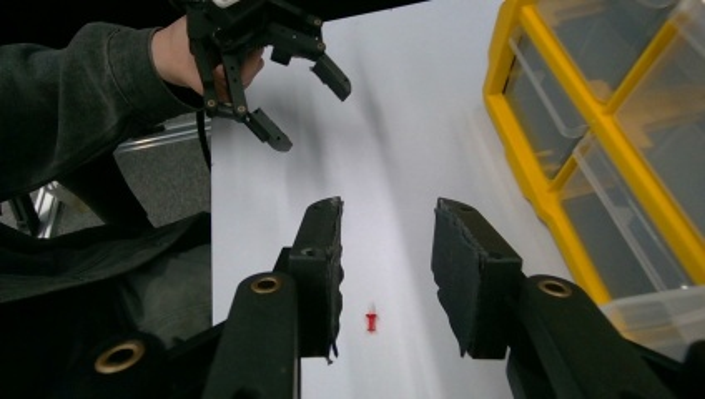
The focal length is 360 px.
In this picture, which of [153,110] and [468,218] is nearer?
[468,218]

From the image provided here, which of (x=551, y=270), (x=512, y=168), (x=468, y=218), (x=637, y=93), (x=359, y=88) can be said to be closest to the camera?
(x=468, y=218)

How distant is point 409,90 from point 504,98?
0.107 meters

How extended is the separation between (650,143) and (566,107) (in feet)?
0.225

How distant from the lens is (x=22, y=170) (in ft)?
1.202

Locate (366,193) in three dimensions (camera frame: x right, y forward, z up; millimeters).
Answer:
(14, 359, 6)

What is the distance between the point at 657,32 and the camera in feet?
0.600

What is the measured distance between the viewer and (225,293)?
0.320m

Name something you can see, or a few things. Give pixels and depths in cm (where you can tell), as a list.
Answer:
- pin (371, 321): 29.5 cm
- sleeve (73, 90): 32.7 cm
- clear drawer (657, 321)

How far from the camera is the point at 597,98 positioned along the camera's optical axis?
23.3cm

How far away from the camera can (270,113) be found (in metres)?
0.426

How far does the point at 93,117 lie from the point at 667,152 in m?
0.444

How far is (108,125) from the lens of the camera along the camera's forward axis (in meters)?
0.349

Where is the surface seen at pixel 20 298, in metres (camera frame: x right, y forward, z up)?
(-0.287, 0.311, -0.086)

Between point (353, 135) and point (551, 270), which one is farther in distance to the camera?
point (353, 135)

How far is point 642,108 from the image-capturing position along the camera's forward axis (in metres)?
0.202

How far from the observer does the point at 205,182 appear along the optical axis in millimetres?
1147

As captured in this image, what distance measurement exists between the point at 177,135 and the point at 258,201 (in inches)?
40.84
